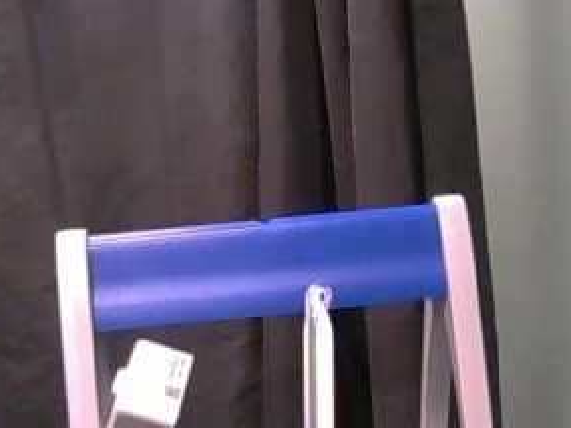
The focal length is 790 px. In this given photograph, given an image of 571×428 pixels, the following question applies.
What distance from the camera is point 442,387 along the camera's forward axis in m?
0.654

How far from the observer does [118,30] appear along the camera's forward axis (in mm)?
1221

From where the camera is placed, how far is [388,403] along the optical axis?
95.5 centimetres

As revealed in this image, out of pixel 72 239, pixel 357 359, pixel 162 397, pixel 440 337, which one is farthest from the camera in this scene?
pixel 357 359

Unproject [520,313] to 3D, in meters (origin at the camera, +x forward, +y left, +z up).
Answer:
(1.333, -0.399, -0.171)

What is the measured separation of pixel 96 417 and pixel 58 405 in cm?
80.6

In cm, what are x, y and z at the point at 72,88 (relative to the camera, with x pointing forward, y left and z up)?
(123.4, 33.4, 19.5)

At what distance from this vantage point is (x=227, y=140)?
1168mm

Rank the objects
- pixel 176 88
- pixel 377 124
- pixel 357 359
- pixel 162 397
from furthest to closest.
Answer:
pixel 176 88, pixel 357 359, pixel 377 124, pixel 162 397

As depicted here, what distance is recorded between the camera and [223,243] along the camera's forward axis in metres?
0.565

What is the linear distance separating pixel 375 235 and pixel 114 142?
2.449 feet

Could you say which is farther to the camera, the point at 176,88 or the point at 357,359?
the point at 176,88

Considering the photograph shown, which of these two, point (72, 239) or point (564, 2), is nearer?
point (72, 239)

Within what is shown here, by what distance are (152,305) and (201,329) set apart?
2.054 ft

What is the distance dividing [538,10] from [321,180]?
0.418 metres

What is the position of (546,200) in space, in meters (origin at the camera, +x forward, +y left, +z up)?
(1.219, -0.401, 0.020)

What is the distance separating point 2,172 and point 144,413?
106.3cm

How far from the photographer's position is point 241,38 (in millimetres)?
1151

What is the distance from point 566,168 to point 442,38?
1.185 feet

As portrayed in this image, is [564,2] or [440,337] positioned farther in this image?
[564,2]

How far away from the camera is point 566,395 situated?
48.14 inches

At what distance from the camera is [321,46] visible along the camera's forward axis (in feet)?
3.545

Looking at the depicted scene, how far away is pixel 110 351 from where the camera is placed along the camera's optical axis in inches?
22.75
